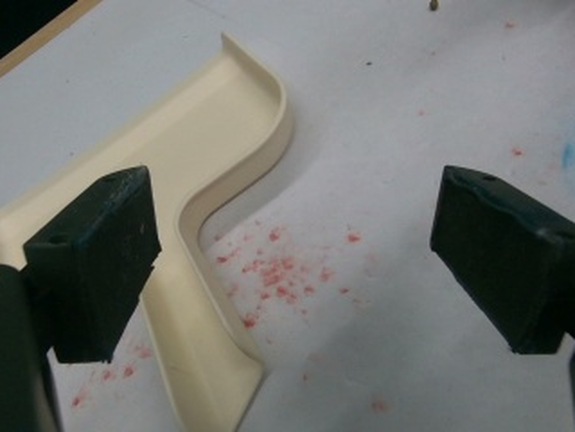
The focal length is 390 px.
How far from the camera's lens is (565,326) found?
73 millimetres

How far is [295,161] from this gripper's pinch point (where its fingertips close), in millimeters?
75

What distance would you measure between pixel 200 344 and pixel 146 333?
2.6cm

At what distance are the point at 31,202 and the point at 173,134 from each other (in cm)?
9.5

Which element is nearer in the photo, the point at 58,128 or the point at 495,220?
the point at 495,220

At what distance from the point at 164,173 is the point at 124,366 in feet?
0.312

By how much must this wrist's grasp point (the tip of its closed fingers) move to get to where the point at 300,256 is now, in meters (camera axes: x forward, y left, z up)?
(0.046, -0.004, -0.020)

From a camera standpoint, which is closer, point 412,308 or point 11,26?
point 412,308

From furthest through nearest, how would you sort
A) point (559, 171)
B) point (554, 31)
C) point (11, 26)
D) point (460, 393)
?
1. point (11, 26)
2. point (554, 31)
3. point (559, 171)
4. point (460, 393)

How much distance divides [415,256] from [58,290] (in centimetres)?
11.2

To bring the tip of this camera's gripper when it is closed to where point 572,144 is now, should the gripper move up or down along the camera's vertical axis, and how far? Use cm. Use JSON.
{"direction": "up", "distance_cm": 2.1}

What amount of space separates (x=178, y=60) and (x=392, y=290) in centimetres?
20.4

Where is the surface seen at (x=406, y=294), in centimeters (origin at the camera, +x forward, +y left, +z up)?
(13.5, -4.1, -2.7)

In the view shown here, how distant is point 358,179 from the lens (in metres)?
0.164

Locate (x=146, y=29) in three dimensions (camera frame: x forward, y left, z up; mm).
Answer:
(289, 106, 140)

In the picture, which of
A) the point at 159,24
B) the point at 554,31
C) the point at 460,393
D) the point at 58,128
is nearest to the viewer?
the point at 460,393

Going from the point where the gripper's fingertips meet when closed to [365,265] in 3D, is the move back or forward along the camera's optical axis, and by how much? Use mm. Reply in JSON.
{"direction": "forward", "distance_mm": 37}

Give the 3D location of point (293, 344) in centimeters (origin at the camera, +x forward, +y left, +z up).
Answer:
(13.8, -0.2, -4.5)

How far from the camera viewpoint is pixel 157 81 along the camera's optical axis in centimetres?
24.8

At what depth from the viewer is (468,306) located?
0.127 m

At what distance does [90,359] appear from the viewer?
77 mm

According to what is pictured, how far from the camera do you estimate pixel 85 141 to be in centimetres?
24.1

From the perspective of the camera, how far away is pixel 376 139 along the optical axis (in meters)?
0.172

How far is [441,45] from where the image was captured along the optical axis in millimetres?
187

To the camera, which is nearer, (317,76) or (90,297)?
(90,297)

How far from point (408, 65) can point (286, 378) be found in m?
0.150

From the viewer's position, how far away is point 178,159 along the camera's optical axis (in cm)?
20.3
